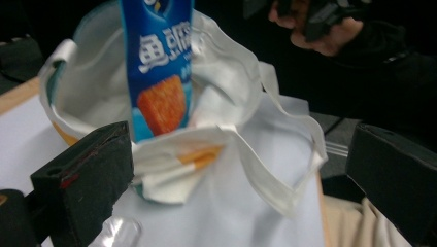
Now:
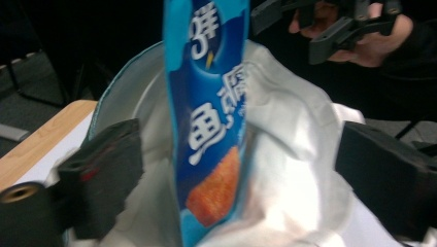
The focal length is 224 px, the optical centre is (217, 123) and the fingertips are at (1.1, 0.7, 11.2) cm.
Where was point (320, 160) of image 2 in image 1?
[248, 105]
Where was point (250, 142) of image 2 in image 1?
[200, 92]
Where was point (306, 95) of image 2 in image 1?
[243, 58]
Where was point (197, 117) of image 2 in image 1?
[146, 42]
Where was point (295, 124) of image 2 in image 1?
[234, 79]
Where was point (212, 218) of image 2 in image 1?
[159, 129]
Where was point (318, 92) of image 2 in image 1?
[251, 54]
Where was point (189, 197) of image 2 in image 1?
[139, 98]
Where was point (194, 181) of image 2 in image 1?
[142, 86]
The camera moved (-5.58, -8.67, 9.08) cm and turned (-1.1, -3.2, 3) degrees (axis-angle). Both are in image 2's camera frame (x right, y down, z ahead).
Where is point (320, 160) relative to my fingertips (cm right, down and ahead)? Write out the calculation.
Same point in image 1: (248, 105)
Lens distortion: small
Without the rotation = (248, 105) rotated by (1.1, 3.2, -3) degrees = (260, 99)
Disparity in y = 99 - 160 = -61 px
Pixels from centre = 99 - 123 = -24 px
Depth = (focal length * move down - pixels from centre * move ahead) / disparity = (224 * (-8.67) - (-24) * 9.08) / (-61) = (-1942.08 - (-217.92)) / (-61) = -1724.16 / (-61) = 28.3 cm
Right of the camera = (x - centre x) * depth / focal length = (320 - 217) * 28.3 / 224 = 13.0 cm
Down from the camera = (y - centre y) * depth / focal length = (160 - 123) * 28.3 / 224 = 4.7 cm
From the fingertips = (right, down, depth) - fingertips = (13.0, 4.7, 28.3) - (1.1, 0.7, 11.2) = (11.9, 4.0, 17.1) cm
Between the fingers? no
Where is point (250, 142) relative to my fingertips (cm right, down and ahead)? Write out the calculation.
Same point in image 1: (200, 92)
Lens distortion: small
Without the rotation = (200, 92) rotated by (1.1, 3.2, -3) degrees = (211, 88)
Disparity in y = 88 - 142 = -54 px
Pixels from centre = 88 - 123 = -35 px
Depth = (focal length * move down - pixels from centre * move ahead) / disparity = (224 * (-8.67) - (-35) * 9.08) / (-54) = (-1942.08 - (-317.8)) / (-54) = -1624.28 / (-54) = 30.1 cm
Right of the camera = (x - centre x) * depth / focal length = (250 - 217) * 30.1 / 224 = 4.4 cm
Down from the camera = (y - centre y) * depth / focal length = (142 - 123) * 30.1 / 224 = 2.6 cm
From the fingertips = (right, down, depth) - fingertips = (4.4, 2.6, 30.1) - (1.1, 0.7, 11.2) = (3.3, 1.9, 18.9) cm
Between the fingers? no
